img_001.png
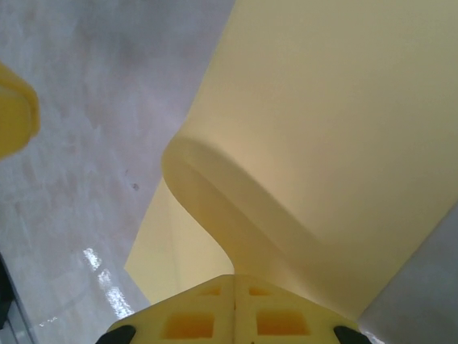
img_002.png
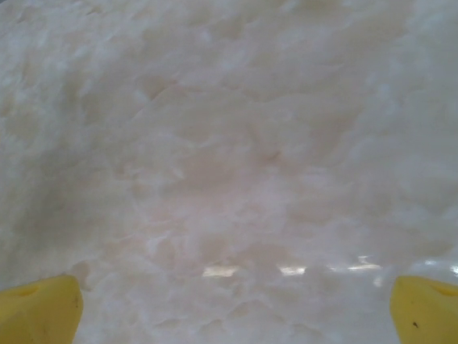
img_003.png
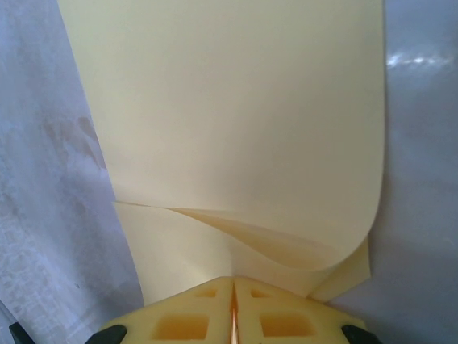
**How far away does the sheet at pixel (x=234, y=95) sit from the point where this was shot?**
7.1 centimetres

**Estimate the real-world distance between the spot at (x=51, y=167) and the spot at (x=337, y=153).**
14.4 centimetres

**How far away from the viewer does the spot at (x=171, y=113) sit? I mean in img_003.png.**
8.7 centimetres

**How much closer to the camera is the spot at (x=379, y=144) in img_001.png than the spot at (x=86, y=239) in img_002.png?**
20.2 centimetres

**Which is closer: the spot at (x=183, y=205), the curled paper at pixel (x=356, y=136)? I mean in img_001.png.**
The curled paper at pixel (x=356, y=136)

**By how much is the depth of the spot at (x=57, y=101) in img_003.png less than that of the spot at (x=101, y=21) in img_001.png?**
3.8 centimetres

